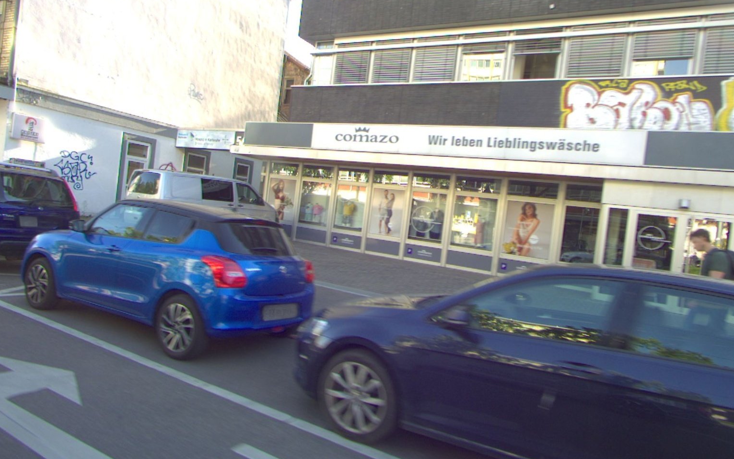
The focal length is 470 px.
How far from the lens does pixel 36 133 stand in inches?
624

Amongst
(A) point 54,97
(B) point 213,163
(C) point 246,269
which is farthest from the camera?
(B) point 213,163

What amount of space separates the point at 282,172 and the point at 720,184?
14124mm

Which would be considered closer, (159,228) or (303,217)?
(159,228)

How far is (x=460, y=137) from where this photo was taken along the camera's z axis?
1270 centimetres

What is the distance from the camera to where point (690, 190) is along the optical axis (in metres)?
10.0

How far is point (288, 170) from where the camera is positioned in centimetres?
1857

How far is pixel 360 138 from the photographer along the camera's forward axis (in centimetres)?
1427

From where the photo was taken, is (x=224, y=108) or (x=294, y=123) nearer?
(x=294, y=123)

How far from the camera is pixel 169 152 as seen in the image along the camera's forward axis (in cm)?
2039

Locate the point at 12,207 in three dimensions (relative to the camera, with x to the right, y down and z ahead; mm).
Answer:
(-5455, -328, 7426)

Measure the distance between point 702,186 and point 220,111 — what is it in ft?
63.6

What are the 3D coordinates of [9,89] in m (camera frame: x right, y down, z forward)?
(-11.24, -4.24, 15.12)

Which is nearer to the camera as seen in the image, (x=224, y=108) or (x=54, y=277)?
(x=54, y=277)

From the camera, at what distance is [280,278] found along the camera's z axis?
16.7 ft

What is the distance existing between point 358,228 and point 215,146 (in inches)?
287

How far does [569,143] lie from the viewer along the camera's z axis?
445 inches

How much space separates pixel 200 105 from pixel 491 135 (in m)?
14.5

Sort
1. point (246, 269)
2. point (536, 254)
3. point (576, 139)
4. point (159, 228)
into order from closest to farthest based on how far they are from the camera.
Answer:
point (246, 269) → point (159, 228) → point (576, 139) → point (536, 254)

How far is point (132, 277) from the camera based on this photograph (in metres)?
5.00

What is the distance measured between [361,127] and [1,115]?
1169cm

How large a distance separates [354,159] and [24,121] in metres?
10.8

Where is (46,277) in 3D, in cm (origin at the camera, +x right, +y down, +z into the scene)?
(-378, 55, 569)
